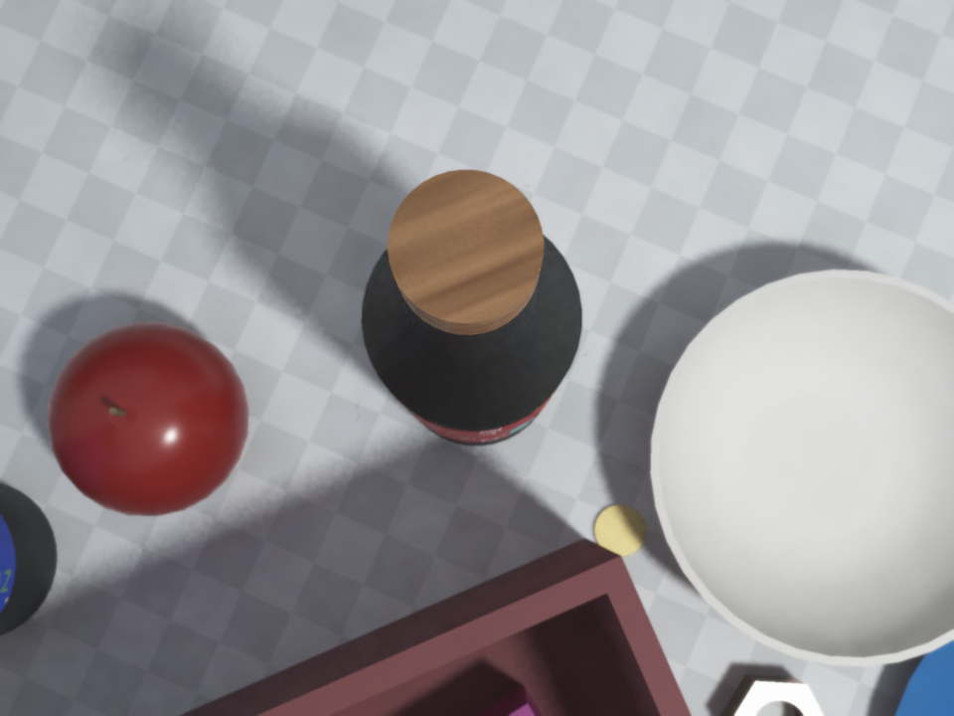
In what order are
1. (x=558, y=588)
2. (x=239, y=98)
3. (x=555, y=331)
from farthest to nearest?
(x=239, y=98) > (x=558, y=588) > (x=555, y=331)

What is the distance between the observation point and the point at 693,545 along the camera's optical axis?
1.373 ft

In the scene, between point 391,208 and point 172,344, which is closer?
point 172,344

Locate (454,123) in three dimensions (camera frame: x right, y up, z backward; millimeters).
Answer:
(-9, 93, -464)

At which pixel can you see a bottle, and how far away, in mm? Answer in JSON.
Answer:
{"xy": [471, 309], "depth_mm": 222}

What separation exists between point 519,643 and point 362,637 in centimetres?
5.9

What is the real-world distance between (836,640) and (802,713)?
1.34 inches

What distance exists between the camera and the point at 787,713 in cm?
43.8

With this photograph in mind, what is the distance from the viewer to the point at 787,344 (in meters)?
0.440

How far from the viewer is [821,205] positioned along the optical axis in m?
0.459

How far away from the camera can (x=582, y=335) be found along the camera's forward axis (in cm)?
45.4

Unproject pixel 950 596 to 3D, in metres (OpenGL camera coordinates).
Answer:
(0.168, -0.084, -0.413)

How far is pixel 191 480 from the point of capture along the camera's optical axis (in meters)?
0.400

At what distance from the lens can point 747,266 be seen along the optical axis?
45.7 cm

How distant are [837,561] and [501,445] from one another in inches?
5.27

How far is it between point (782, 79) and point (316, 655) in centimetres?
28.9

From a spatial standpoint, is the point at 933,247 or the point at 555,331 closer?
the point at 555,331

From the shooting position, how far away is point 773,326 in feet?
1.421
